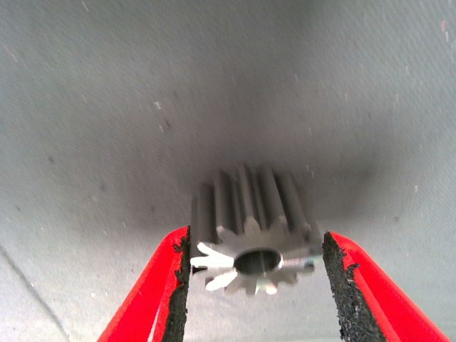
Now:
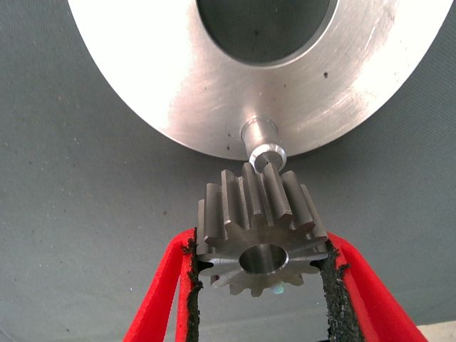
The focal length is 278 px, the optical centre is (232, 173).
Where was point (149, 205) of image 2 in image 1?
[382, 212]
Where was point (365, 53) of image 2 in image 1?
out of view
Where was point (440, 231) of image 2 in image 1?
out of view
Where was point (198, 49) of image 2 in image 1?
out of view
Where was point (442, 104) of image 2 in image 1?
out of view
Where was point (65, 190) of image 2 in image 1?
[306, 174]
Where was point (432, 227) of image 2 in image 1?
out of view
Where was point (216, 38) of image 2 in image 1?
out of view
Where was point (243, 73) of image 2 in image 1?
out of view
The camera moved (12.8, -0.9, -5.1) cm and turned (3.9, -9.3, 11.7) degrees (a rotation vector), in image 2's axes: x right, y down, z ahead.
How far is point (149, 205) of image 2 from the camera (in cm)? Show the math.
Same point in image 1: (382, 212)
Lens distortion: small
With the camera's turn undone = (382, 212) rotated by (-3.9, 9.3, -11.7) degrees = (456, 197)
Disparity in x = 456 - 149 = 307 px
Pixels from centre = 456 - 232 = 224 px
Depth = (focal length * move right - pixels from centre * move ahead) / disparity = (278 * 12.8 - 224 * (-5.1)) / 307 = (3558.4 - (-1142.4)) / 307 = 4700.8 / 307 = 15.3 cm
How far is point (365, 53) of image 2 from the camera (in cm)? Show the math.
Same point in image 1: out of view, so can't triangulate
Depth by eye ~ 10.9 cm
